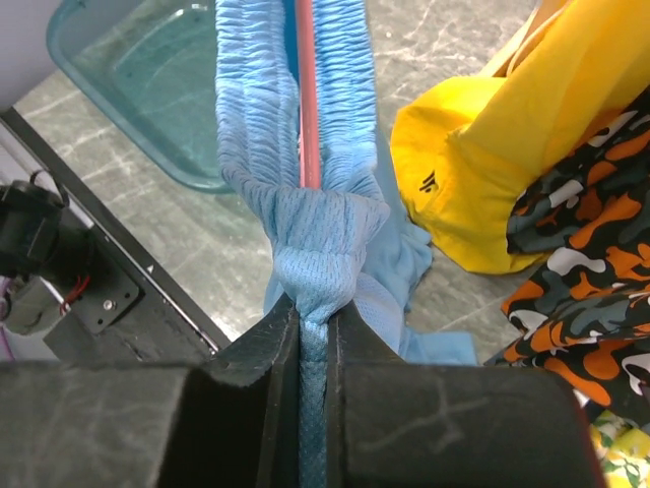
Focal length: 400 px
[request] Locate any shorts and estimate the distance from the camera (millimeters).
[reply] (315, 229), 106 millimetres
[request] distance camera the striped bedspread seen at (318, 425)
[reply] This image doesn't seem to have a striped bedspread in it.
